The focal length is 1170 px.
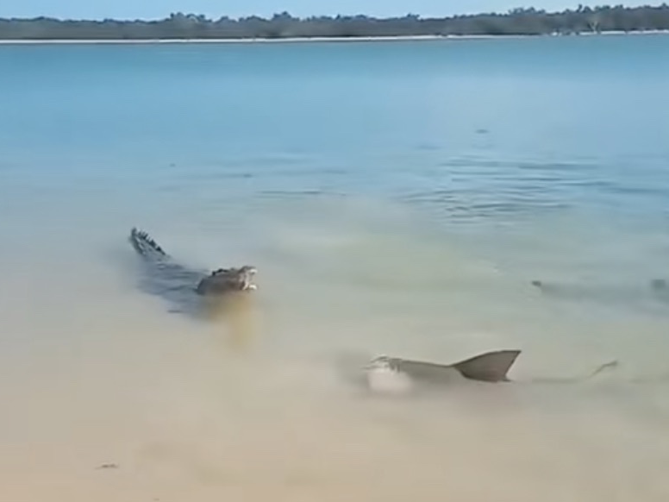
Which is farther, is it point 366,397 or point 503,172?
point 503,172

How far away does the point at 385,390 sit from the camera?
5.44 meters

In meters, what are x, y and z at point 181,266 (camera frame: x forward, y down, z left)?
(8.33, 0.11, 1.09)

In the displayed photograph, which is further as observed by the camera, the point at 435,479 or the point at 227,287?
the point at 227,287

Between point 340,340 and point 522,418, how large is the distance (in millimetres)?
1503

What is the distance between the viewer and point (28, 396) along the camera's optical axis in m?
5.36

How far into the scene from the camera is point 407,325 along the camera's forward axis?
658cm

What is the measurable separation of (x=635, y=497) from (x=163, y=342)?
9.47ft

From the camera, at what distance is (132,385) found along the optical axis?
218 inches

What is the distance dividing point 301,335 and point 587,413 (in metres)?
1.87

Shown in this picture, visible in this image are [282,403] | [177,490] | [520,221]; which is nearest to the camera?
[177,490]

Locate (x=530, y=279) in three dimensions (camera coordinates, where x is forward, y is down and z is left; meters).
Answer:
(7.70, 0.19, -1.29)

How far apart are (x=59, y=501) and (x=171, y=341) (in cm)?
217

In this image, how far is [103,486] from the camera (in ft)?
14.3

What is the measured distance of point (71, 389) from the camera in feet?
17.9

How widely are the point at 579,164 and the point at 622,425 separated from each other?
9281 millimetres

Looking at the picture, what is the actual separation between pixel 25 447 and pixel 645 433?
2.57 m

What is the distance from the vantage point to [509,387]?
5.47m

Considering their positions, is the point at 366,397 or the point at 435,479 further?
the point at 366,397

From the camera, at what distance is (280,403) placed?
5311 mm

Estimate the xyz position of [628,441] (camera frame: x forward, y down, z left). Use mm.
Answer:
(4838, 787, -1215)

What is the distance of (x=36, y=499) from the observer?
13.9ft

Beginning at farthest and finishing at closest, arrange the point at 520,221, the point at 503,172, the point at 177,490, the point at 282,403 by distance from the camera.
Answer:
the point at 503,172
the point at 520,221
the point at 282,403
the point at 177,490
